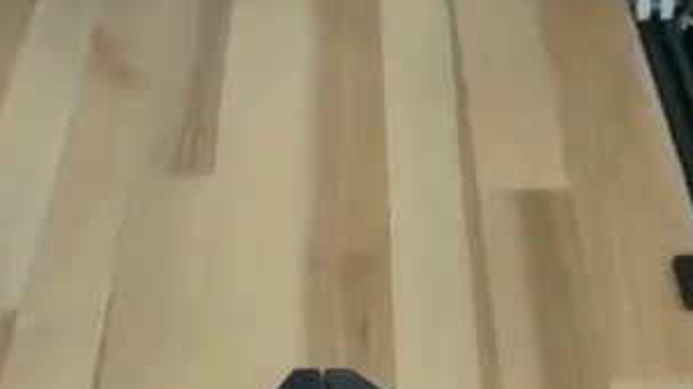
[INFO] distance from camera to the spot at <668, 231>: 0.362 metres
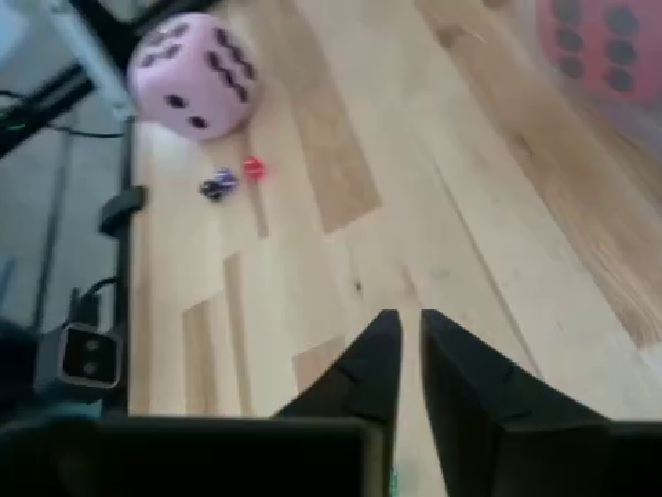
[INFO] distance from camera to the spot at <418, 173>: 0.300 metres
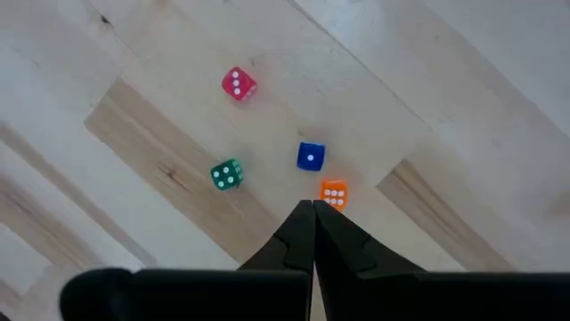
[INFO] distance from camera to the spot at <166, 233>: 0.178 metres
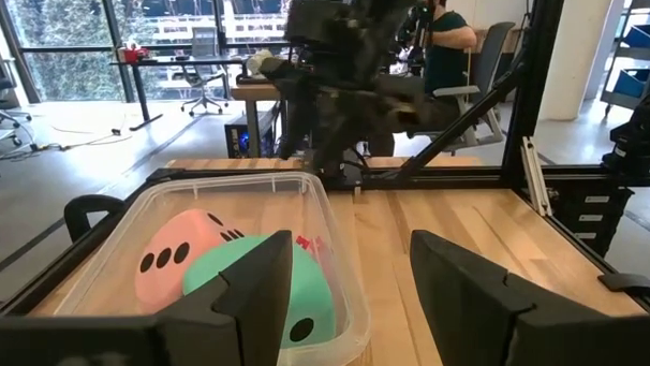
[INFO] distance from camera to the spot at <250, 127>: 2.048 metres
